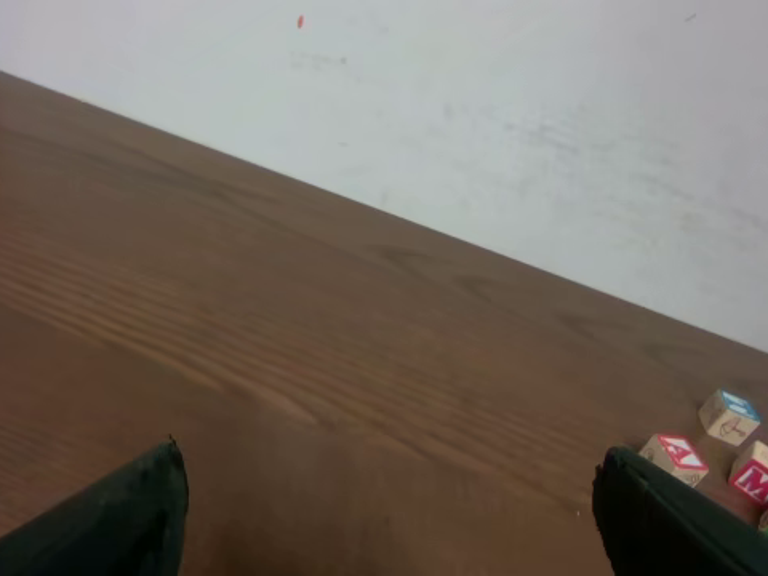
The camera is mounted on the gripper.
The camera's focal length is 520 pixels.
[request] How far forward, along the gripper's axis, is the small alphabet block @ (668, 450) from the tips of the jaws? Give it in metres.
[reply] Around 0.201 meters to go.
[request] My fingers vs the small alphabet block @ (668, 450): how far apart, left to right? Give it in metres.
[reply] 0.190 meters to the right, roughly.
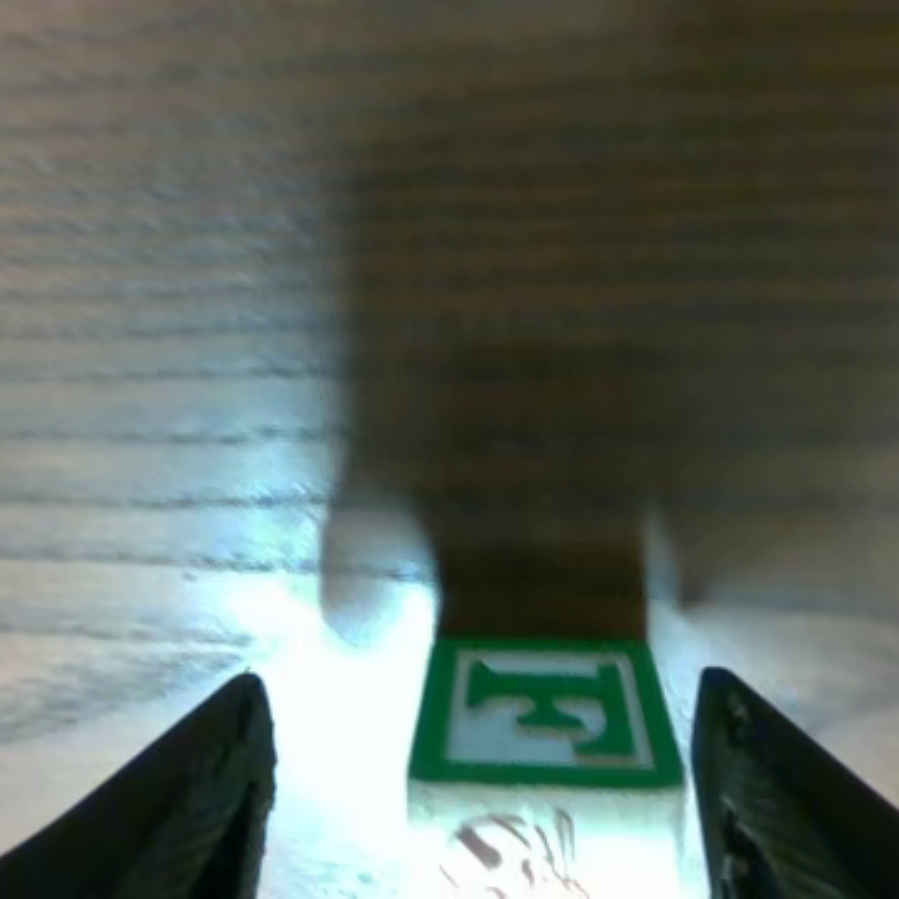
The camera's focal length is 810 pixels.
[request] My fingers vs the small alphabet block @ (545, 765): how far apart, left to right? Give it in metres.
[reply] 0.008 meters to the right, roughly.
